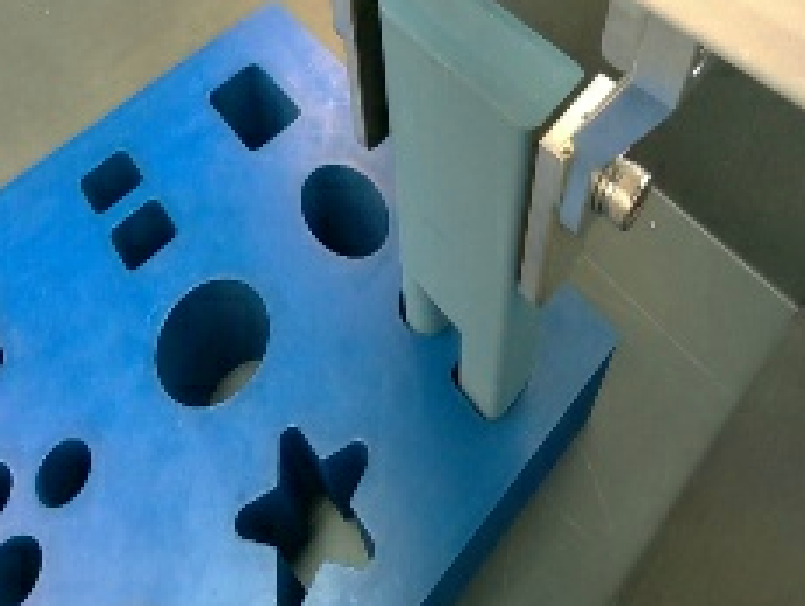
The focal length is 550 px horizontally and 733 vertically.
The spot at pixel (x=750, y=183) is 3 cm above the tabletop.
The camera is 23 cm above the tabletop.
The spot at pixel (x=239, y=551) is 5 cm above the tabletop.
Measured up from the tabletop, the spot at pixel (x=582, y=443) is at 0 cm.
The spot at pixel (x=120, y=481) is 5 cm above the tabletop.
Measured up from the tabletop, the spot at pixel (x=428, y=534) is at 5 cm.
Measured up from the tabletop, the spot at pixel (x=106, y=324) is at 5 cm.
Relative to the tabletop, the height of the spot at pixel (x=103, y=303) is 5 cm.
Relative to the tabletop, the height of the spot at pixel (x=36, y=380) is 5 cm.
